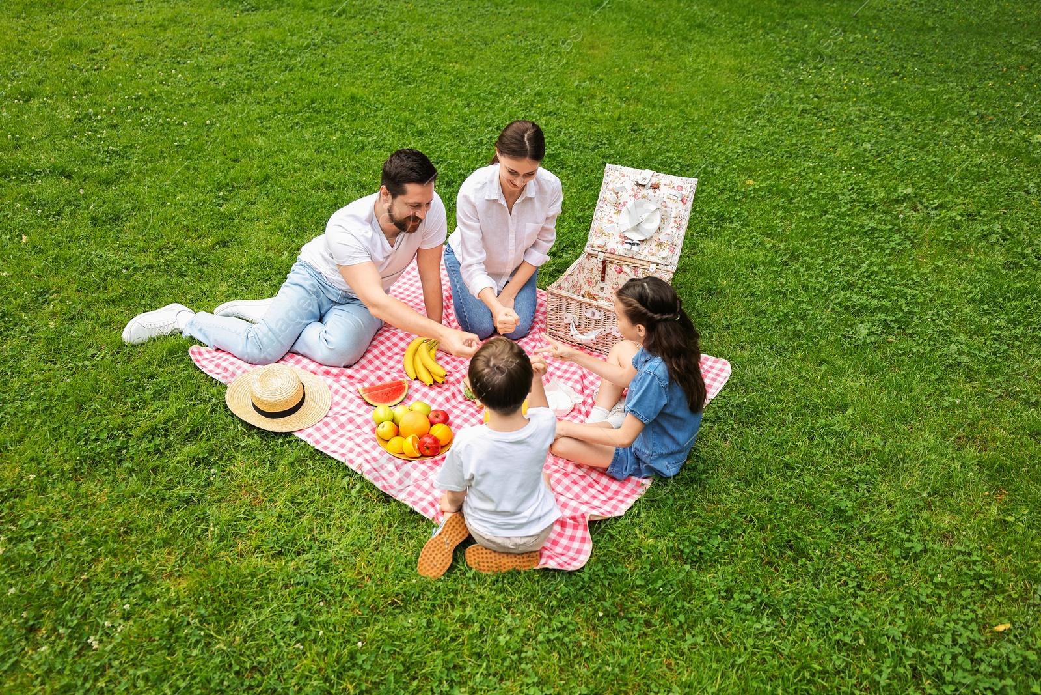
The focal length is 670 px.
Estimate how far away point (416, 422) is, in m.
4.50
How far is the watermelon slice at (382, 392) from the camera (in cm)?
489.5
